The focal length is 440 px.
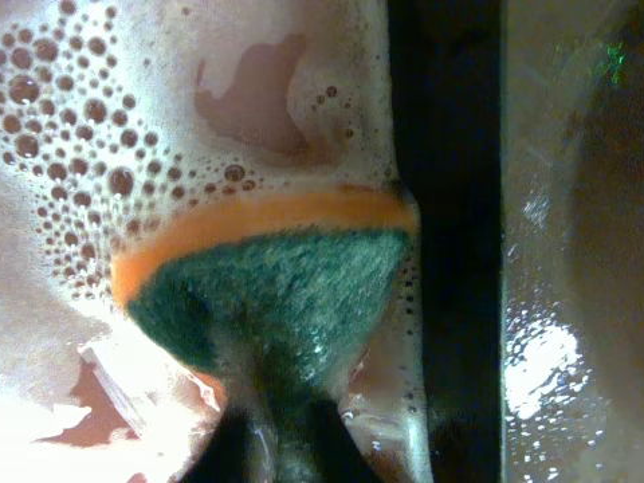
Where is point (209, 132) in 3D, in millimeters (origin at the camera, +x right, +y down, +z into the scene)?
(-24, -24, 92)

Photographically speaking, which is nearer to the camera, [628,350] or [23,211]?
[23,211]

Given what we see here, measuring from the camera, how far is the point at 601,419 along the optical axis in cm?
12.9

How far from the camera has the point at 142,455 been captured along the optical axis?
107 mm

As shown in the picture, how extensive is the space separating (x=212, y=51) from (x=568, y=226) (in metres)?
0.095

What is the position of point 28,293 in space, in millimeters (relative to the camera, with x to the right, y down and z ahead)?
(-67, 12, 93)

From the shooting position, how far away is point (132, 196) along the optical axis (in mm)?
92

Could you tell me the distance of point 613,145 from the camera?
4.37 inches

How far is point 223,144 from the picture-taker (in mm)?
93

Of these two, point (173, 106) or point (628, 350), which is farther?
point (628, 350)

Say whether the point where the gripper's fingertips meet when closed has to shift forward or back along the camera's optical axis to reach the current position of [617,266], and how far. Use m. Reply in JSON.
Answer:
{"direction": "forward", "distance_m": 0.024}

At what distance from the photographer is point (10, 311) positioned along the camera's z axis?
9.3 centimetres

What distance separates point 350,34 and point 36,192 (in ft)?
0.246

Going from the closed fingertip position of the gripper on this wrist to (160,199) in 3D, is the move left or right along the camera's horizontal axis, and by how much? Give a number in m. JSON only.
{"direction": "left", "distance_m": 0.026}

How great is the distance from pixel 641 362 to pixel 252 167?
0.392 ft

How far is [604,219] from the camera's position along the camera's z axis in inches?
4.54

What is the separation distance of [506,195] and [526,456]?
0.250 feet

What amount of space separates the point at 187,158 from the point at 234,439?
58 mm

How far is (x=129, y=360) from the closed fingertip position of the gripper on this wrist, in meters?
0.038

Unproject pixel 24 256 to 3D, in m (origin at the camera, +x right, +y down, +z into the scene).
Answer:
(-0.066, 0.003, 0.091)

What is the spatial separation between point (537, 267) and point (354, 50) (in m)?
0.071

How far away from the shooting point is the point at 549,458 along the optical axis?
0.130m

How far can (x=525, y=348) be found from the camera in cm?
12.0

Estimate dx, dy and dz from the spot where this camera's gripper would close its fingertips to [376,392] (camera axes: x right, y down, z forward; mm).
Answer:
(23, 5, 18)

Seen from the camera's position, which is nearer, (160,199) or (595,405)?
(160,199)
